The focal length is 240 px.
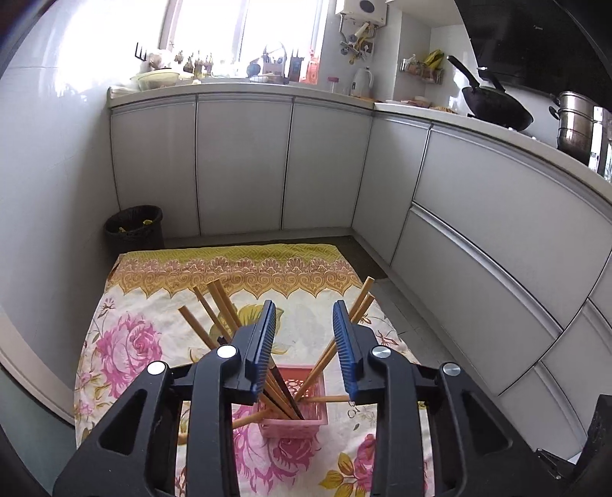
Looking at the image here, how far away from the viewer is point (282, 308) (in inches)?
17.87

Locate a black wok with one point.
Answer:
(497, 107)

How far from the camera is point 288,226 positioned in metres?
1.20

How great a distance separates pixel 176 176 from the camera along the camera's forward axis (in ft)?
2.83

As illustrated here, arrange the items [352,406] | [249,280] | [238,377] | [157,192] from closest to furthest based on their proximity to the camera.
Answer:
[238,377] < [352,406] < [249,280] < [157,192]

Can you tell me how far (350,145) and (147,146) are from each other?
92.5cm

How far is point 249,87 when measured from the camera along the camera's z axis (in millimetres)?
758

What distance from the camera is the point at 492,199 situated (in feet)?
1.69

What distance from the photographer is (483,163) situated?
1.700 feet

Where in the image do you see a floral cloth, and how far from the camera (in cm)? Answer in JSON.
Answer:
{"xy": [126, 344], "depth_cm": 30.3}

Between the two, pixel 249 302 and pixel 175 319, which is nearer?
pixel 175 319

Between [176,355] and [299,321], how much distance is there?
234 mm

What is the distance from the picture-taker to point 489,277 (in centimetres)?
54.4

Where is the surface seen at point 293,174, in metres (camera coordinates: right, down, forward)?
(-0.060, -0.347, 1.047)

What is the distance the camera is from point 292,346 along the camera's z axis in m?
0.39

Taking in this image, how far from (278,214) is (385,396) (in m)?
1.12

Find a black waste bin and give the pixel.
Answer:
(134, 226)

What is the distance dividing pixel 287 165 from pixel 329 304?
0.74 metres

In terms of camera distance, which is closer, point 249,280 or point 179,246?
point 249,280

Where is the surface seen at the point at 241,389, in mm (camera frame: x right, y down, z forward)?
(-21, 45, 64)
